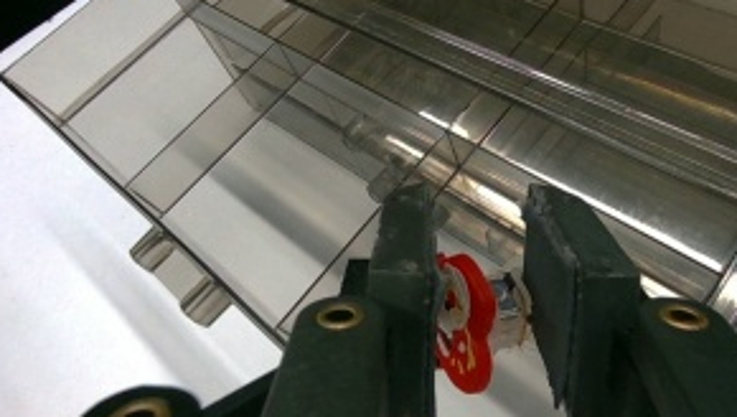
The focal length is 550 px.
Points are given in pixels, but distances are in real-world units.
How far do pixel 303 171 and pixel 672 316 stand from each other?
8.49 inches

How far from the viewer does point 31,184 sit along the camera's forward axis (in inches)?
12.59

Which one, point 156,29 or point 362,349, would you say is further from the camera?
point 156,29

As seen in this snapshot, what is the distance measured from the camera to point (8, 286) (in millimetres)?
284

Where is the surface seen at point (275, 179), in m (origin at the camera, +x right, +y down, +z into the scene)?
(-0.043, -0.014, 0.272)

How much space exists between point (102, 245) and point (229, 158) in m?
0.07

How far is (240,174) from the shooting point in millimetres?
280

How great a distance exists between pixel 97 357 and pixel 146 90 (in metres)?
0.11

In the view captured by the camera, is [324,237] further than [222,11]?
Yes

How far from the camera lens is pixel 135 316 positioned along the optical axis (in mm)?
253

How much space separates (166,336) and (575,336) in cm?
20.6

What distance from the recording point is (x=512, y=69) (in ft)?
0.42

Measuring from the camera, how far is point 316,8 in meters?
0.16

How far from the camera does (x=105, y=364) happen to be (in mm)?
244

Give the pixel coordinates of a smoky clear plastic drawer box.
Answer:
[603,34]

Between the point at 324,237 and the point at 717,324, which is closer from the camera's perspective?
the point at 717,324

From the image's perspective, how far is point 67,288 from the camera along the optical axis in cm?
27.3

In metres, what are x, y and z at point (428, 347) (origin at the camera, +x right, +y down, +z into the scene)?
(0.008, 0.019, 0.075)
